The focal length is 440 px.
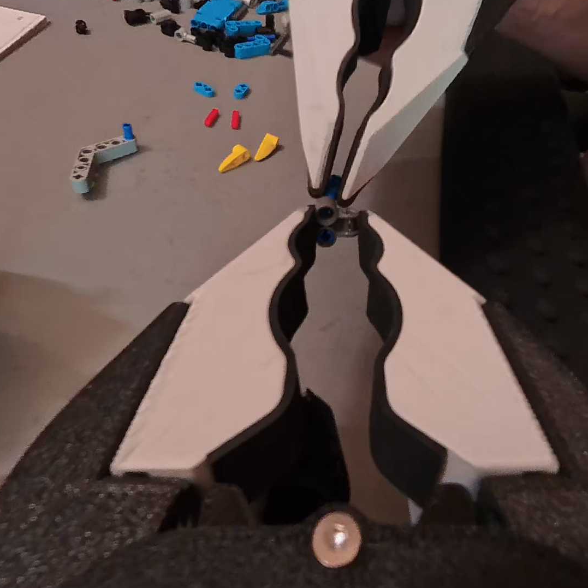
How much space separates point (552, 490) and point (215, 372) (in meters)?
0.055

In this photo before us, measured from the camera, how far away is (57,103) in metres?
0.279

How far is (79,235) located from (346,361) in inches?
5.62

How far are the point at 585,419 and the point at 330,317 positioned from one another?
0.490 ft

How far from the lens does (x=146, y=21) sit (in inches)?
13.57

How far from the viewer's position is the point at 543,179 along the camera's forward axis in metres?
0.261

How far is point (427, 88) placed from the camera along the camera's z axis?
0.137 meters

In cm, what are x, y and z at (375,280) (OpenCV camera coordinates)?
(2.0, -0.4, 10.4)

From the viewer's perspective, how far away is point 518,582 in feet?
0.159

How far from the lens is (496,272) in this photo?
0.215 m

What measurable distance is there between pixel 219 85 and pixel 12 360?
0.222 metres

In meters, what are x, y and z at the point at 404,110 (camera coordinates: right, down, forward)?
(0.037, -0.061, 0.138)

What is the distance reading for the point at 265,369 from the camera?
8.1cm

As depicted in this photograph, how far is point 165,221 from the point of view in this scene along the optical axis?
0.774 ft

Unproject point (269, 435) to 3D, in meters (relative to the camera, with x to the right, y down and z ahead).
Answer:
(-0.003, 0.022, 0.072)

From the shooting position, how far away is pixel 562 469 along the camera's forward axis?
0.203 ft
